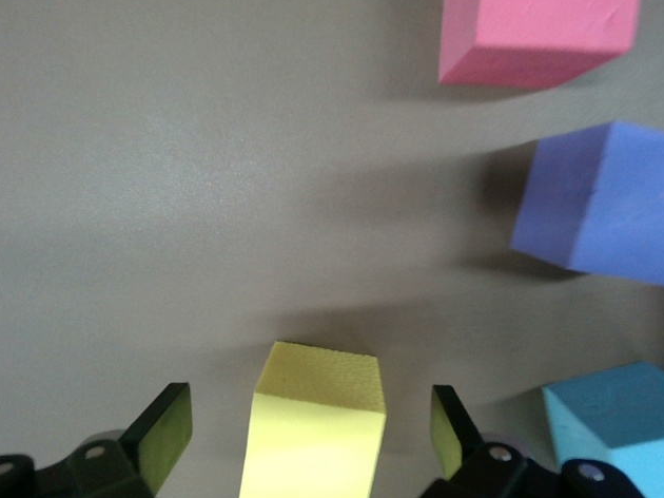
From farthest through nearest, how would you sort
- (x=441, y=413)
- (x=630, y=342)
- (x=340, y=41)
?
(x=630, y=342) > (x=340, y=41) > (x=441, y=413)

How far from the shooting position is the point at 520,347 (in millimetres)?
234

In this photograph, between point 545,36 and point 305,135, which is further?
point 305,135

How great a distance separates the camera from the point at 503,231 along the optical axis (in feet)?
0.735

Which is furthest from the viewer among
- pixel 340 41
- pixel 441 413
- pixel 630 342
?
pixel 630 342

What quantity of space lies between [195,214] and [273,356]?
0.088 metres

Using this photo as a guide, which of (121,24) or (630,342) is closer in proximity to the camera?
(121,24)

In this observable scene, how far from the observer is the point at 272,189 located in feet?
0.733

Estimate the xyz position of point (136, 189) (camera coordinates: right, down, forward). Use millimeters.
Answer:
(-108, -33, 225)

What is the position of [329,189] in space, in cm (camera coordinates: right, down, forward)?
(-0.1, -3.2, 22.2)

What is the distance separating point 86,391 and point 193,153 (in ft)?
0.519

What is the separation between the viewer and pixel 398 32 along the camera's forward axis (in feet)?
0.686

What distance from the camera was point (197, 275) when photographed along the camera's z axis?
0.232 meters

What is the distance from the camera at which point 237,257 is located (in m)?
0.230

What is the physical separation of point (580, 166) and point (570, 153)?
0.49 inches

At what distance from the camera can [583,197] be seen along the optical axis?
165 millimetres

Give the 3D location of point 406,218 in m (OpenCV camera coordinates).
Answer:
(0.041, -0.016, 0.224)

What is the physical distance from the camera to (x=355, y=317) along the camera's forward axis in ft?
0.768

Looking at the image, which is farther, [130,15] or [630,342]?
[630,342]

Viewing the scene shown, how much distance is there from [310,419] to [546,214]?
0.145m

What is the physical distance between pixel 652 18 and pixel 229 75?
0.714 ft

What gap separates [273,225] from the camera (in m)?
0.227

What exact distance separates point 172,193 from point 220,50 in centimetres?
8.0
